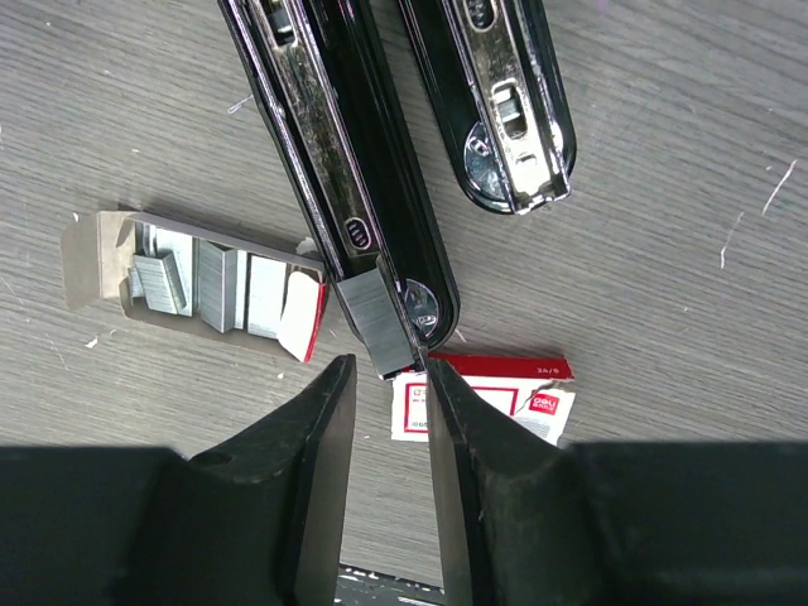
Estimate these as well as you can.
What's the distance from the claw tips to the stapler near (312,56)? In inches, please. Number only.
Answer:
3.4
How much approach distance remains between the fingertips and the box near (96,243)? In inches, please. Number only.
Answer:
1.6
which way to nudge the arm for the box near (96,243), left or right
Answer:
left
